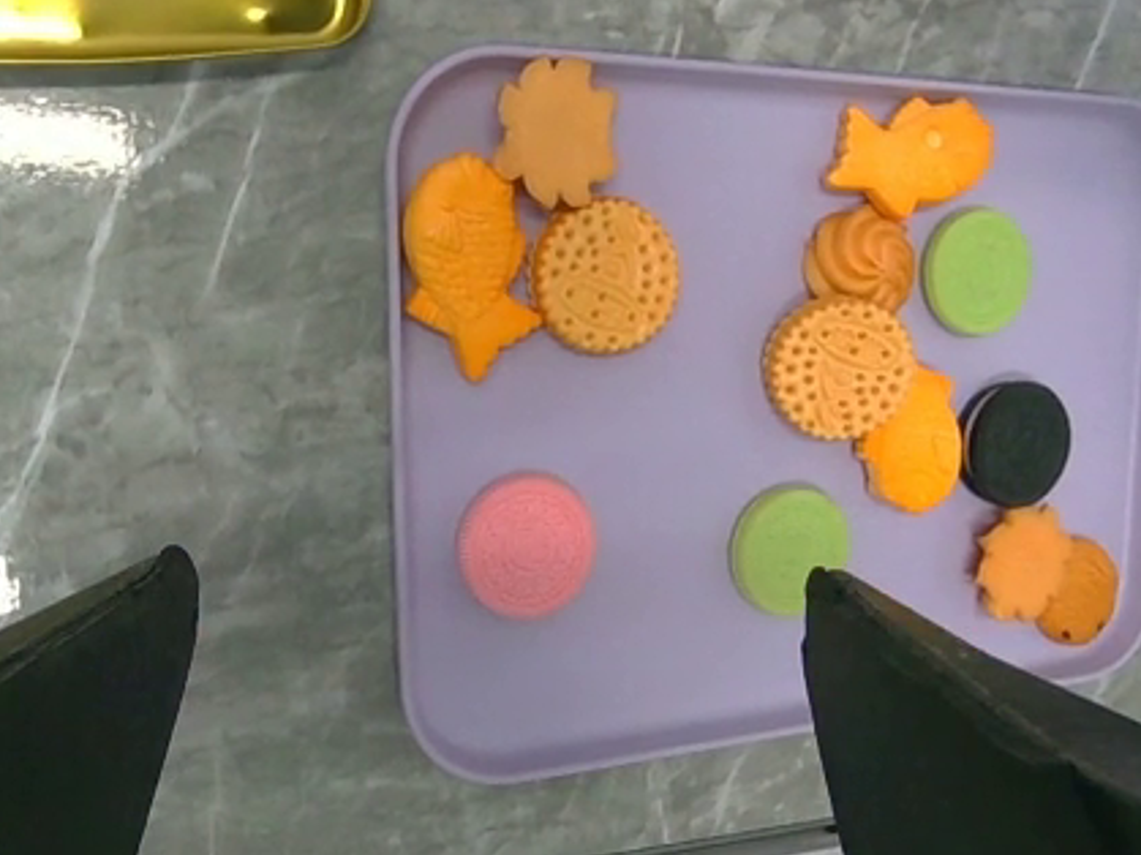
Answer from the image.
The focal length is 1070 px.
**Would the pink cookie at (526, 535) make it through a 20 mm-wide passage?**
No

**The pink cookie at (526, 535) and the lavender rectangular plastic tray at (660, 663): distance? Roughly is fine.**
Approx. 69 mm

